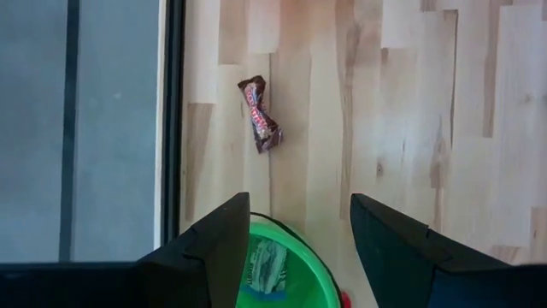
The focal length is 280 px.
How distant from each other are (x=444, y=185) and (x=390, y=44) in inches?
7.35

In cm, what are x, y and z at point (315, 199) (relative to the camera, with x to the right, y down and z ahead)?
(5.3, 5.7, 36.7)

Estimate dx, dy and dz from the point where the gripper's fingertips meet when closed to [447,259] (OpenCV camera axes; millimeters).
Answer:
(27, 3, -50)

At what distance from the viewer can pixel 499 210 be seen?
32.7 cm

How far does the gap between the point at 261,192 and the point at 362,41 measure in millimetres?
237

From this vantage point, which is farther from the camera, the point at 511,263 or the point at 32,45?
the point at 32,45

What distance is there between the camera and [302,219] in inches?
14.61

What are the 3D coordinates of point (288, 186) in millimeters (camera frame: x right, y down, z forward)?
(17, 41, 374)

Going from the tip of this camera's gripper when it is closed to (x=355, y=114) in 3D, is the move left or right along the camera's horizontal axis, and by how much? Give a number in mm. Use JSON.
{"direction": "right", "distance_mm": 92}

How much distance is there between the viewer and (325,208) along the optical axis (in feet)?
1.199

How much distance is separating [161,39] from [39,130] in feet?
5.055

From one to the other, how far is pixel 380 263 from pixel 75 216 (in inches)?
69.31

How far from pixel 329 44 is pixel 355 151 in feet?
0.470

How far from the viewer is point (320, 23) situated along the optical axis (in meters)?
0.362

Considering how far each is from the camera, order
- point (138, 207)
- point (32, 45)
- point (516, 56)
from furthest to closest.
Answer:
point (32, 45)
point (138, 207)
point (516, 56)

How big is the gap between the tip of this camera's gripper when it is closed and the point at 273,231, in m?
0.142

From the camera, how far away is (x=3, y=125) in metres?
1.515

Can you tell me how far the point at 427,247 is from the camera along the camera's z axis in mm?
64

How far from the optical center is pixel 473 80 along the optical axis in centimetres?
32.9

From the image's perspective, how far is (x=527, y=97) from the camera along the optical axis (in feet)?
1.046

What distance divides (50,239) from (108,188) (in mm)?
476

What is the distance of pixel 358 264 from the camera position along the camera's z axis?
1.177ft

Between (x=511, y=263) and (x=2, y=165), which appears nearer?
(x=511, y=263)

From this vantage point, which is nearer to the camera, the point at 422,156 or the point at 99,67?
the point at 422,156

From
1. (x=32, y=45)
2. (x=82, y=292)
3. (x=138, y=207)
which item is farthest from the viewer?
(x=32, y=45)

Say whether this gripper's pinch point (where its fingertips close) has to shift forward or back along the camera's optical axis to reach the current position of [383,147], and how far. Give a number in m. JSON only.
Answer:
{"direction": "forward", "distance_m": 0.241}

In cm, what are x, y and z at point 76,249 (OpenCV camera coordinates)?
(-105.0, 48.9, 144.2)
